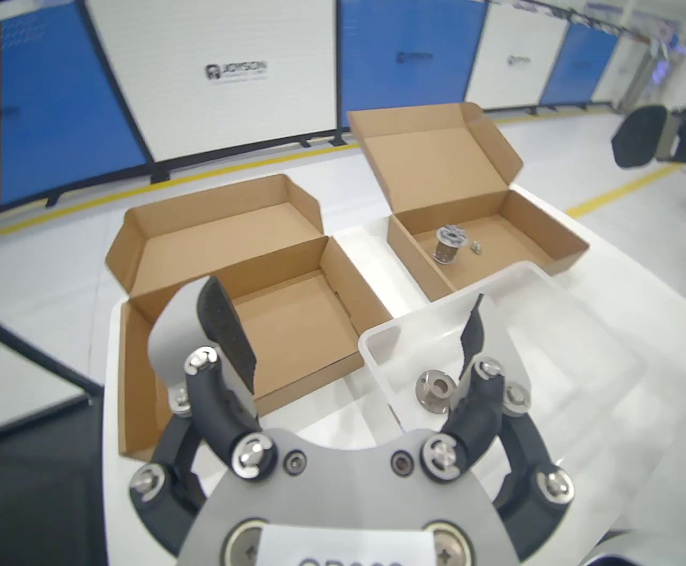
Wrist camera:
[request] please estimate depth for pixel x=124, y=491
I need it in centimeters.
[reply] Approximately 26.3 centimeters.
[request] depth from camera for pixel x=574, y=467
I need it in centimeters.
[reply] I'd estimate 28.6 centimeters.
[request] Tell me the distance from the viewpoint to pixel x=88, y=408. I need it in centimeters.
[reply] Maybe 47.5 centimeters.
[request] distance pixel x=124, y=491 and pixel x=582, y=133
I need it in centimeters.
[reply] The distance is about 425.2 centimeters.
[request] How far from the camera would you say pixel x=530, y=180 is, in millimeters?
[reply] 1927 millimeters or so.
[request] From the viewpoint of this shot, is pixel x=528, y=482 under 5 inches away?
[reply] Yes
